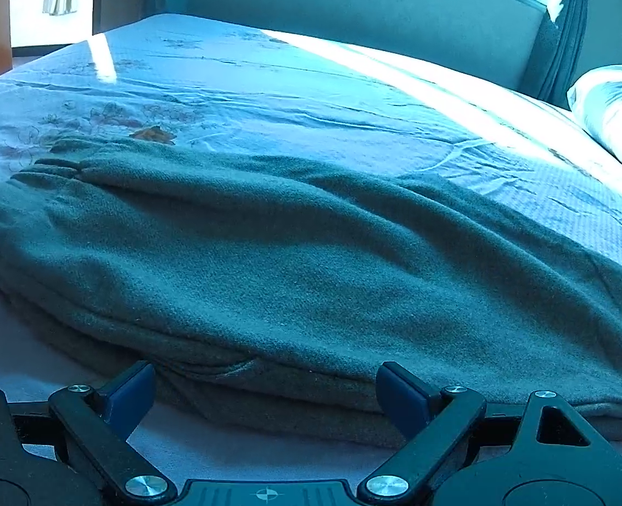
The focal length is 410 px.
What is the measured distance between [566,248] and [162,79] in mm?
549

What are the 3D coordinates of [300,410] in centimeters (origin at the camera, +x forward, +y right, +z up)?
(15.8, -0.3, -6.3)

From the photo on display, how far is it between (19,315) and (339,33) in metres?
1.602

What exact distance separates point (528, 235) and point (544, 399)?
0.841 ft

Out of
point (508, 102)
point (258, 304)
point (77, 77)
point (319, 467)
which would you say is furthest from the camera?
point (508, 102)

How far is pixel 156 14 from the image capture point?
1309 mm

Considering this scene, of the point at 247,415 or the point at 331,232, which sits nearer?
the point at 247,415

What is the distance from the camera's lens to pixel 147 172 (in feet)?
0.765

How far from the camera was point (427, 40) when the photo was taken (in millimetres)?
1482

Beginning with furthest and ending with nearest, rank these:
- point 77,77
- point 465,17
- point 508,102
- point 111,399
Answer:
1. point 465,17
2. point 508,102
3. point 77,77
4. point 111,399

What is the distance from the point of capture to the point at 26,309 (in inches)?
6.77

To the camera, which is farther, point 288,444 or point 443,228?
point 443,228

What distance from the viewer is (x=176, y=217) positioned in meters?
0.230

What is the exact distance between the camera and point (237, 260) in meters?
0.222

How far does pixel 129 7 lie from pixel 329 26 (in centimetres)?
82.8

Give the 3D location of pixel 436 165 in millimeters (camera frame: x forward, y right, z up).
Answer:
(426, 137, 94)

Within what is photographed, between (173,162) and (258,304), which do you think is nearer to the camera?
(258,304)

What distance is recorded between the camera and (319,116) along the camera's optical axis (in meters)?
0.483

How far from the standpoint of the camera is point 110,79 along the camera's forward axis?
50.6cm

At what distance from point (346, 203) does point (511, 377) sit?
151mm

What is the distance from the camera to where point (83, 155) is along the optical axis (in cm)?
24.7

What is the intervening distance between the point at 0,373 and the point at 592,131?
4.269ft

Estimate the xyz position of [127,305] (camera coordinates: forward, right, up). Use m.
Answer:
(0.162, -0.078, -0.022)
